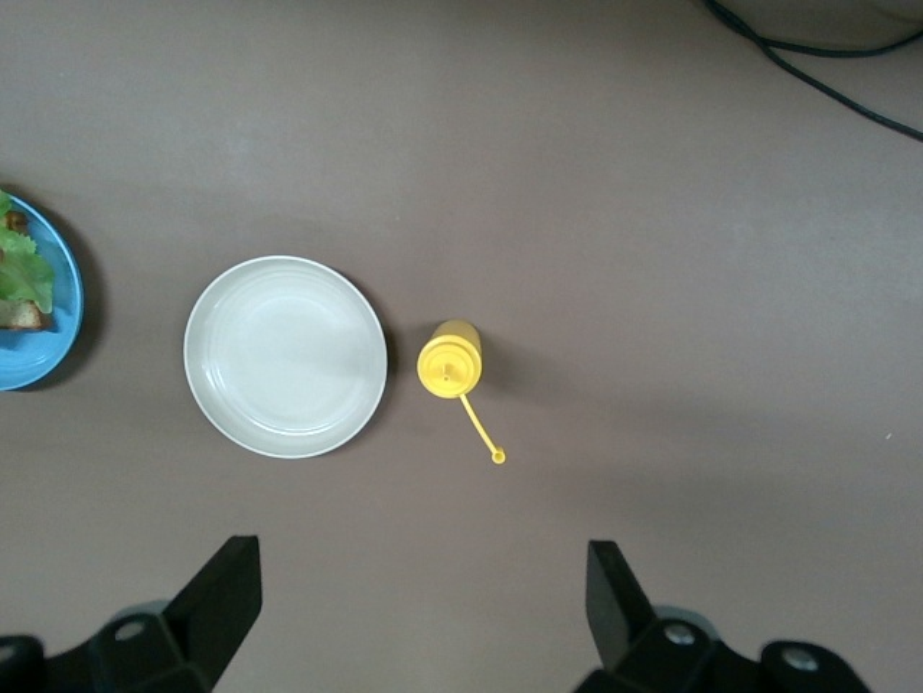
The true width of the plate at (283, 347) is twenty centimetres.
